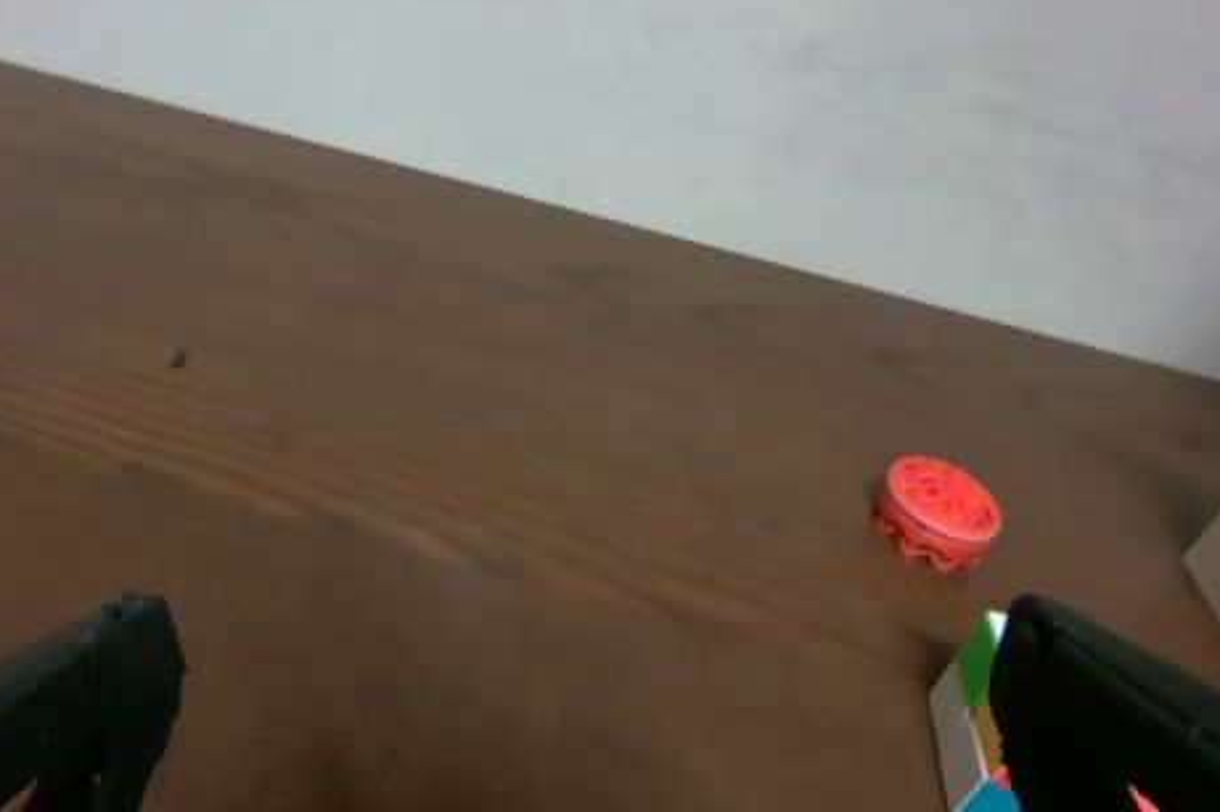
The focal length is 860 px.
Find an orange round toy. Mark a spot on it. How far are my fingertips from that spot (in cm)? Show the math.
Where the fingertips would meet: pixel (564, 642), depth ≈ 9.5 cm
Orange round toy: pixel (940, 511), depth ≈ 37.5 cm
Forward = object depth - fingertip depth = 37.5 - 9.5 = 28.0 cm
Right of the fingertips ≈ 16.2 cm
Down from the fingertips ≈ 4.2 cm
Straight-line distance = sqrt(forward^2 + right^2 + down^2) = sqrt(28.0^2 + 16.2^2 + 4.2^2) = 32.6 cm
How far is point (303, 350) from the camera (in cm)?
41.1
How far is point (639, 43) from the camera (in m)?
0.547
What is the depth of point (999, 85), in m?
0.532
